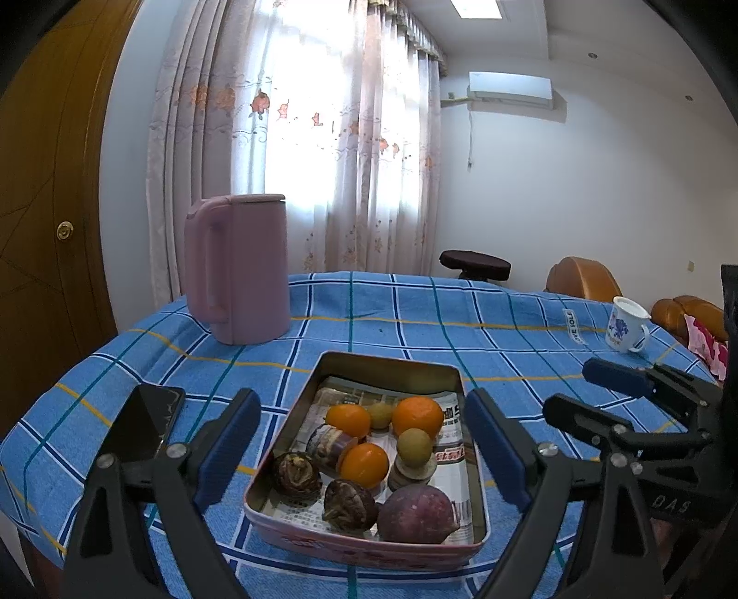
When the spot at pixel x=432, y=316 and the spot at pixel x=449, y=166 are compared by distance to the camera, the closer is the spot at pixel x=432, y=316.
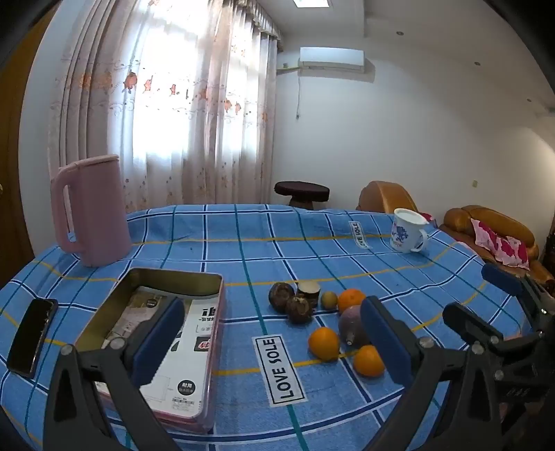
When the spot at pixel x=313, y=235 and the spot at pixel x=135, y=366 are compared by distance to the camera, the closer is the spot at pixel x=135, y=366.
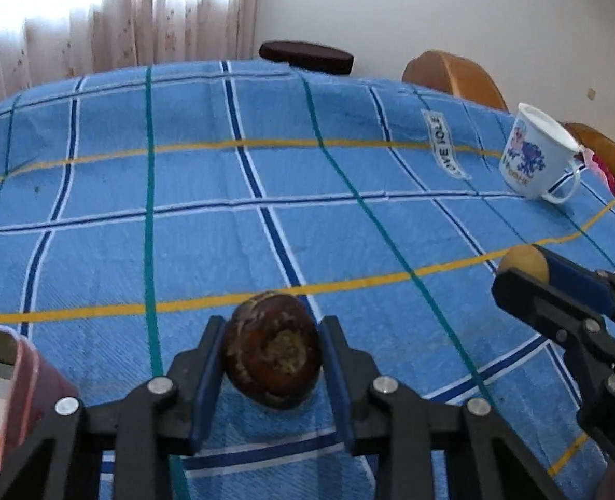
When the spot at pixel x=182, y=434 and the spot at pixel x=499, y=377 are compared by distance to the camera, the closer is the spot at pixel x=182, y=434.
